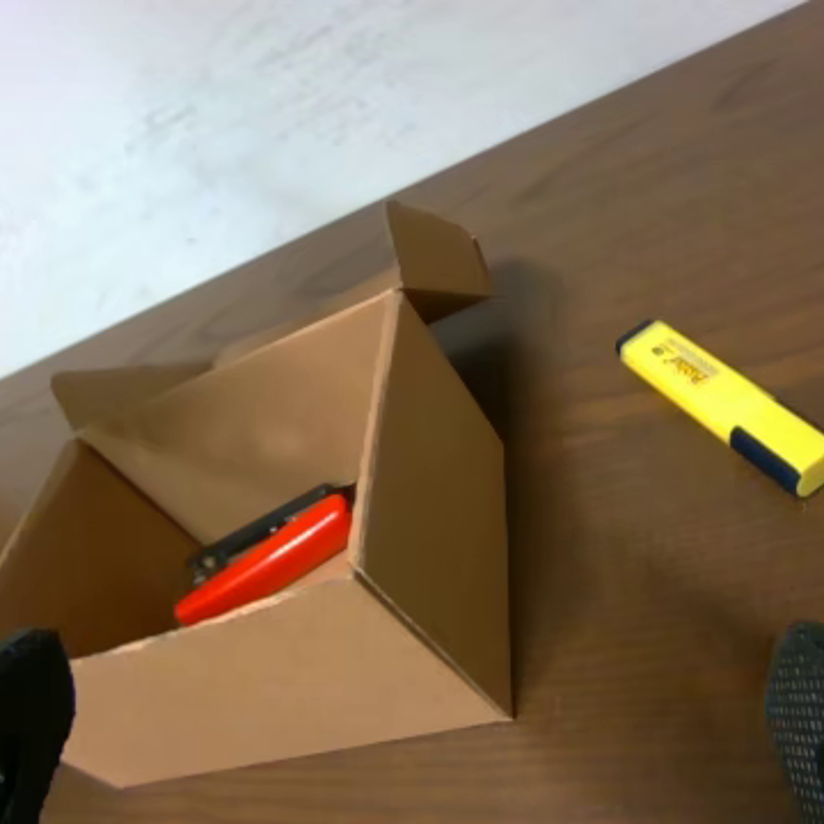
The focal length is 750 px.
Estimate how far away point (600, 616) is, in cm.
26.4
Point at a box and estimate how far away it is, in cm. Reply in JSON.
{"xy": [358, 662], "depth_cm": 23.1}
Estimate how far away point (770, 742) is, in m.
0.21
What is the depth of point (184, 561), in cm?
39.8
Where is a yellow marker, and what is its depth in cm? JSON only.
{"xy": [774, 438], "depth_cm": 25.8}
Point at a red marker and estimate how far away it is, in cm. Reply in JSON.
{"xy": [312, 536], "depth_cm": 34.7}
